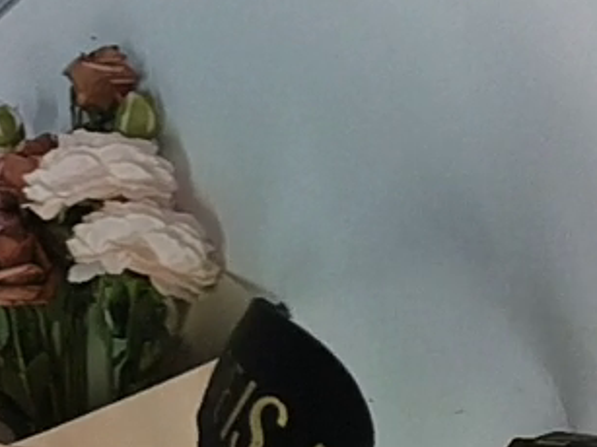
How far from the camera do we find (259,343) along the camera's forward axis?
0.094 metres

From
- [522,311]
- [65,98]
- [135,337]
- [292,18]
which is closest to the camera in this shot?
[522,311]

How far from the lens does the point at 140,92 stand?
39.8 centimetres

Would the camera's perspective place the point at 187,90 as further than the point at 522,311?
Yes

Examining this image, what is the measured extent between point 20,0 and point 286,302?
0.362 meters

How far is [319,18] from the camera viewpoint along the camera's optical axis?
1.151 feet

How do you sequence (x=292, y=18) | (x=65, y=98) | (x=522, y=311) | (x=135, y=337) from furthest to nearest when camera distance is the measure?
(x=65, y=98) > (x=292, y=18) > (x=135, y=337) > (x=522, y=311)

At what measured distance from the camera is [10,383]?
1.156ft

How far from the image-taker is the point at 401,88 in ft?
1.043

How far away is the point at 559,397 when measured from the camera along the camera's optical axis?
0.825 feet

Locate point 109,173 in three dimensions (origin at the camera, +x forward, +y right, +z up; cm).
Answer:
(32.5, -9.4, 2.5)

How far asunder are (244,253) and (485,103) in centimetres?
14.0

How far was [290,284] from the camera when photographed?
0.322m

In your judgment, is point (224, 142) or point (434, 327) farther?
point (224, 142)

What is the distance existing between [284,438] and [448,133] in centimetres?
23.6

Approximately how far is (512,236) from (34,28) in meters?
0.392

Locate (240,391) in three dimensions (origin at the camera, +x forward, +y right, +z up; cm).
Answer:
(9.0, -0.8, -2.3)

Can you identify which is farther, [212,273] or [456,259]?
[212,273]

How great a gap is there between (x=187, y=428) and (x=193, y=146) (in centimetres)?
16.8

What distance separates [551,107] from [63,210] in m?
0.245

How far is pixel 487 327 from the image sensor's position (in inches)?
10.73

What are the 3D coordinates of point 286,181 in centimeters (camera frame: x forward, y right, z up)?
(33.7, -0.6, 2.1)

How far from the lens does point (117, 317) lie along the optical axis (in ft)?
1.059
